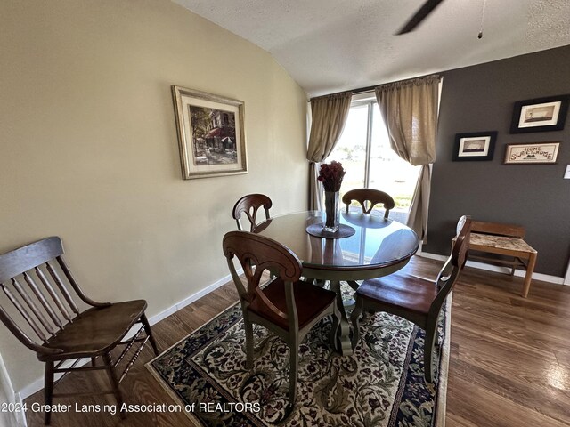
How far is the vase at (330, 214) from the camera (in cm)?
180.1
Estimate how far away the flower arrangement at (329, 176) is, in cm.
165.3
